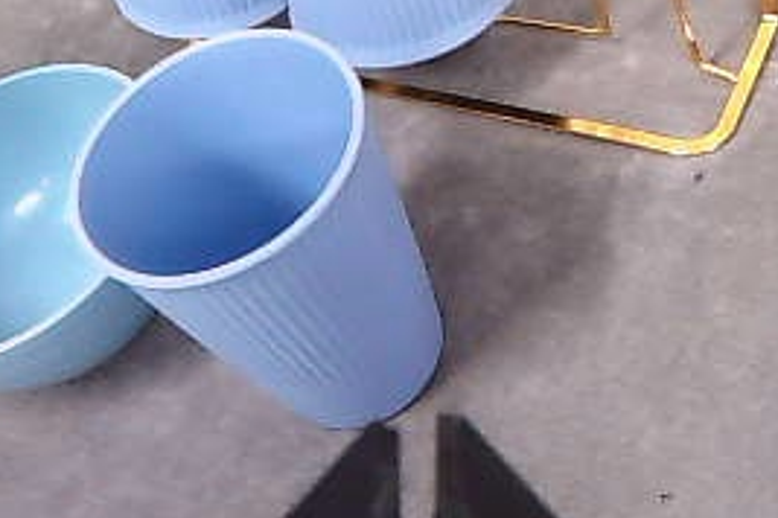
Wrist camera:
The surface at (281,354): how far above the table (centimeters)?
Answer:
6.0
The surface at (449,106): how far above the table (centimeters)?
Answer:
0.0
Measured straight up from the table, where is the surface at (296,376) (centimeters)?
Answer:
4.6
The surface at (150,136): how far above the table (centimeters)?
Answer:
9.8
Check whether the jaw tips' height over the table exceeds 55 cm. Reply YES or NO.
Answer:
NO.
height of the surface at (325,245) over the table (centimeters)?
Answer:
9.2
